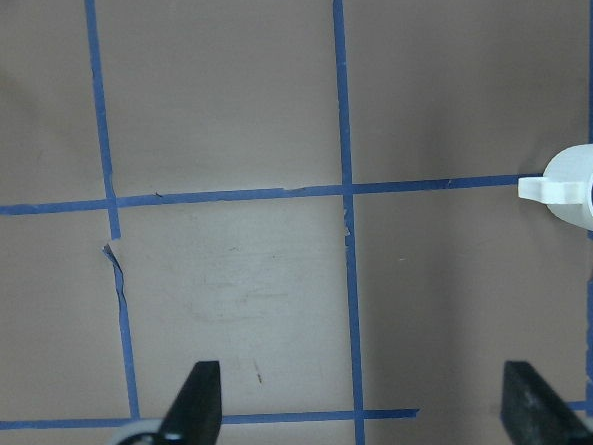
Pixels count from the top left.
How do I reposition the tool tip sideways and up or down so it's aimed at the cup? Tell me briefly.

It needs 192 mm right and 52 mm up.

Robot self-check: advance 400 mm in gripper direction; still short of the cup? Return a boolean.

false

